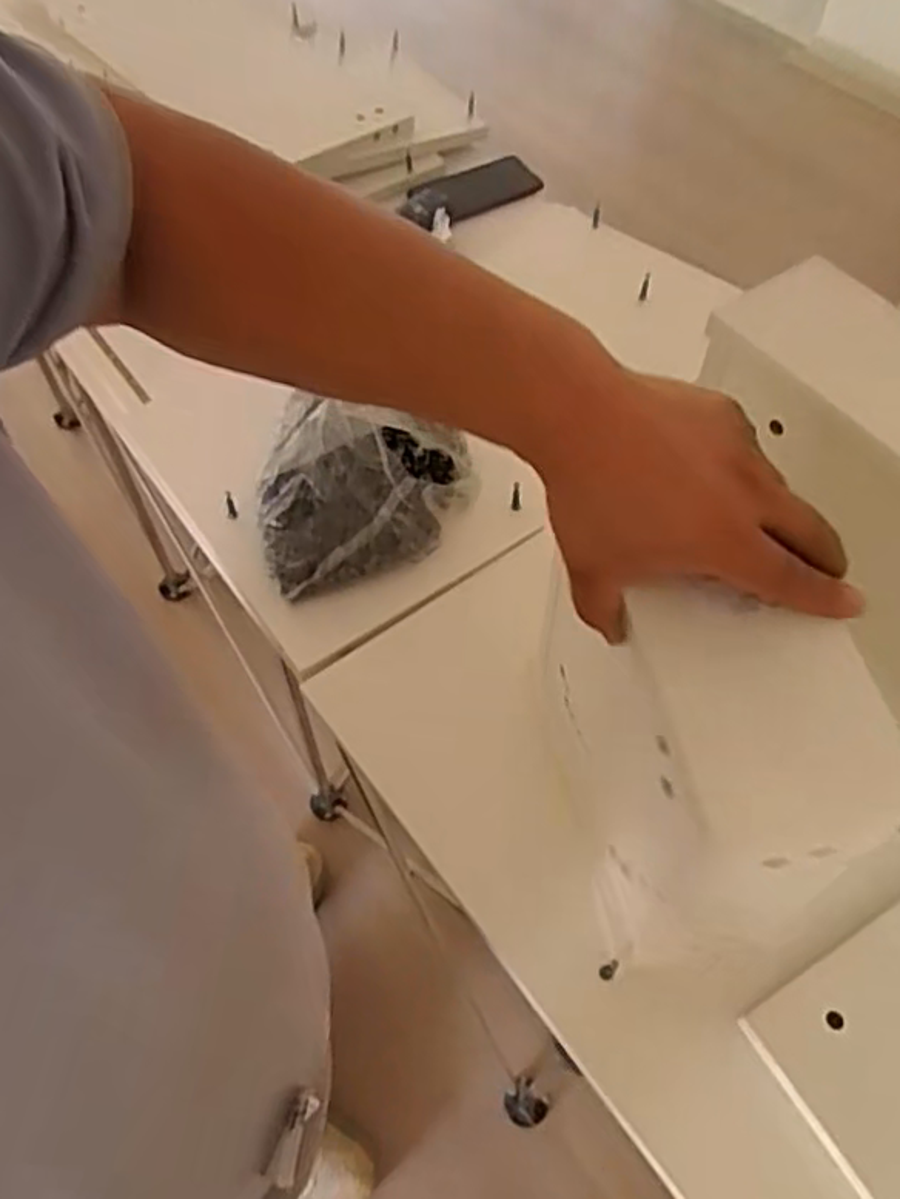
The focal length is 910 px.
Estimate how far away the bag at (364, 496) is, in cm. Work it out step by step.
Edge pixels: (257, 491), (468, 491)
True size: about 18.6 cm
Apparent size = 468 - 257 = 211 px
Distance from the camera = focal length * true size / apparent size = 910 * 18.6 / 211 = 80.2 cm
